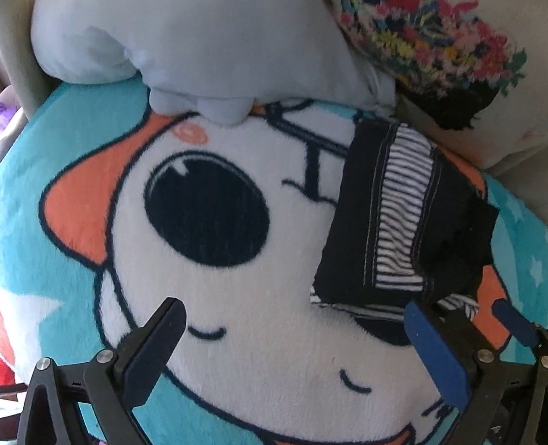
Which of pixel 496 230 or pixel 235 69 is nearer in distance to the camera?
pixel 235 69

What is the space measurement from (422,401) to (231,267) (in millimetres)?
201

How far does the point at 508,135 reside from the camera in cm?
16.8

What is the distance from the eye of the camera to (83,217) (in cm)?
17.1

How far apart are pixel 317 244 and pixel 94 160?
21.3 centimetres

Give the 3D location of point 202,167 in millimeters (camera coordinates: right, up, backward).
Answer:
(-60, 45, -206)

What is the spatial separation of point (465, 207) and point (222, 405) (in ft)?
0.781

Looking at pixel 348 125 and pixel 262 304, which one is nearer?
pixel 262 304

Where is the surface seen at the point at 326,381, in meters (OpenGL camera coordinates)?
(0.036, -0.115, -0.158)

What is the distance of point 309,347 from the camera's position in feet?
0.547

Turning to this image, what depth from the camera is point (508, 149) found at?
19.6 centimetres

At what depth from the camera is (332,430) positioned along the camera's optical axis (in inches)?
5.64

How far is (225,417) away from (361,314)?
0.127 metres

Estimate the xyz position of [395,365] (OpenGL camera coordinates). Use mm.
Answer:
(96, -116, -167)

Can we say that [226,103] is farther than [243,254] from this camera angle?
Yes

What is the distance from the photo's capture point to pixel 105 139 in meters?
0.200

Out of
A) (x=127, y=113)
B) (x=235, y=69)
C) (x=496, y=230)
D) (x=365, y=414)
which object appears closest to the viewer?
(x=365, y=414)

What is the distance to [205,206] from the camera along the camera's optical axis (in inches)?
7.64

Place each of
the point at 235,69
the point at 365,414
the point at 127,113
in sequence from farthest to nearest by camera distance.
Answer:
1. the point at 127,113
2. the point at 235,69
3. the point at 365,414

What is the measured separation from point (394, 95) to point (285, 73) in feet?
0.405

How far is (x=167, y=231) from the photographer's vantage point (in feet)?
0.595

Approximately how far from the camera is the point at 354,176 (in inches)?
7.17

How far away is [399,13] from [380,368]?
0.273 meters
